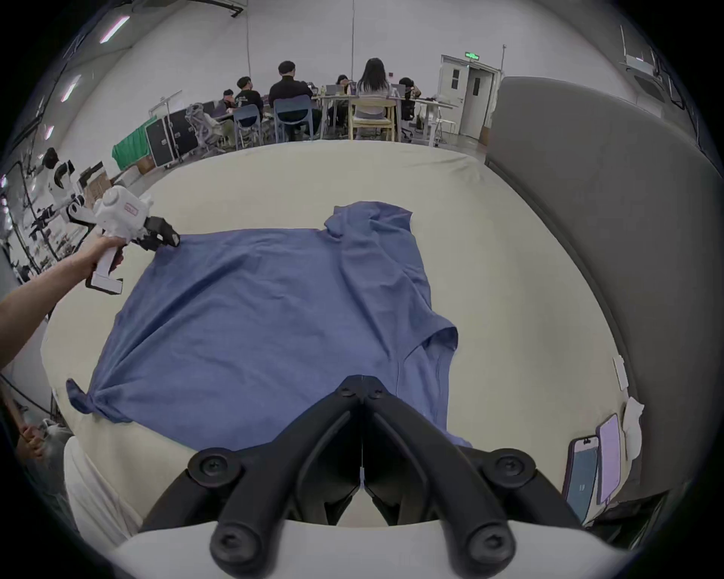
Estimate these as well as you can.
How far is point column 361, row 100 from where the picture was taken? 180.5 cm
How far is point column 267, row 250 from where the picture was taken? 35.5 cm
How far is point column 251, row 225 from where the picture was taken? 43.5 cm
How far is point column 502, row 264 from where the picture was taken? 37.1 cm
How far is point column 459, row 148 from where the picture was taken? 327.1 cm
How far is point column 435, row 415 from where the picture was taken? 20.3 cm
